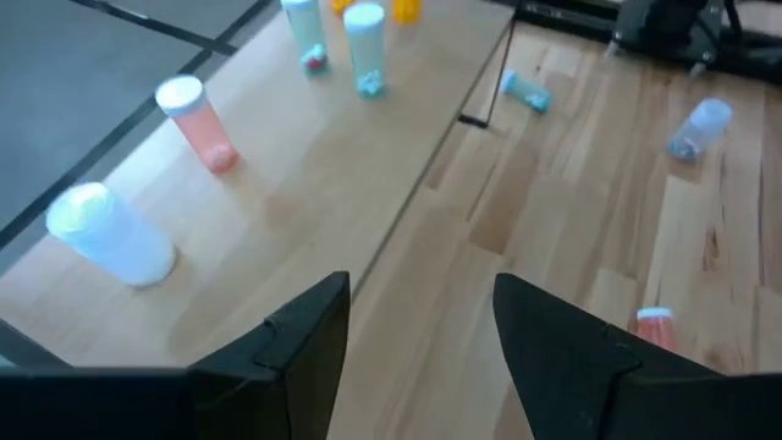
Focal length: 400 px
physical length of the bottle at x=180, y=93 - 6 centimeters.
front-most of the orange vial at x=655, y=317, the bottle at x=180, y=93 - The bottle.
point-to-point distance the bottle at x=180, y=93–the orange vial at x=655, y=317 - 39 centimeters.
